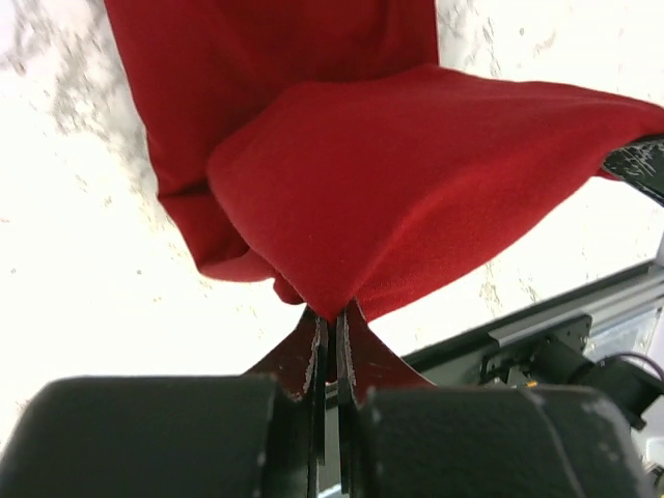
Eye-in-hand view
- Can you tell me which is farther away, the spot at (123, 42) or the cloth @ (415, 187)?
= spot at (123, 42)
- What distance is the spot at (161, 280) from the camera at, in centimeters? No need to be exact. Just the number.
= 30
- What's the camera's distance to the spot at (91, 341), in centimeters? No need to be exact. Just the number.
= 29
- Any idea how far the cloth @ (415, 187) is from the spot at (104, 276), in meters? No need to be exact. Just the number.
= 0.24
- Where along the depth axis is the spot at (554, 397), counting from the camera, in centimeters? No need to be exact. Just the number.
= 3
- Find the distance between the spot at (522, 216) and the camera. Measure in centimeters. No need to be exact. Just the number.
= 16
